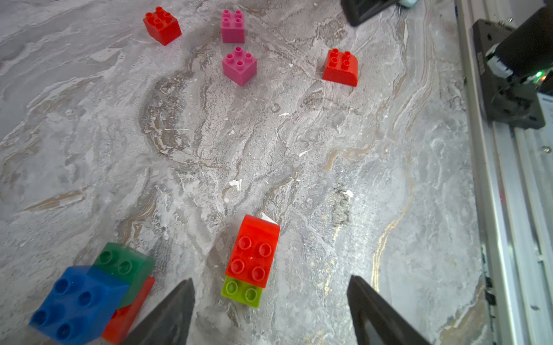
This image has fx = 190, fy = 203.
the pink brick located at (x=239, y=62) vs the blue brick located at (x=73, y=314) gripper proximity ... the blue brick
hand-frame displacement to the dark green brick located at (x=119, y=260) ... 11.1 cm to the left, 2.8 cm down, 3.8 cm forward
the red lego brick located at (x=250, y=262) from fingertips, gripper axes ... 1.5 cm to the left, 3.2 cm down, 4.0 cm forward
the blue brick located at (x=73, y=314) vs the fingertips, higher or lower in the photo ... lower
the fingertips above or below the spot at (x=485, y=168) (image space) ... below
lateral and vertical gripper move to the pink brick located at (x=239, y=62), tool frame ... 3.9 cm to the left, 9.7 cm up
